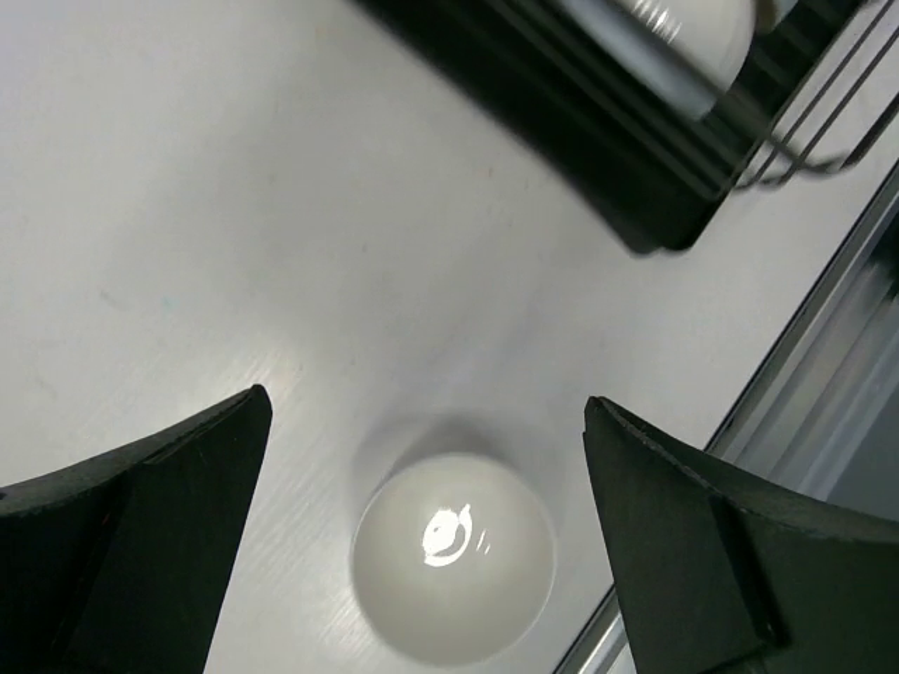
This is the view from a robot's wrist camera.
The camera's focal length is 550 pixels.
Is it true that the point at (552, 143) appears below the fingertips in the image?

No.

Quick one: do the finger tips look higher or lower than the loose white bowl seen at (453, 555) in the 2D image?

Higher.

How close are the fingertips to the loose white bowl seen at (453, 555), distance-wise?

~0.251 m.

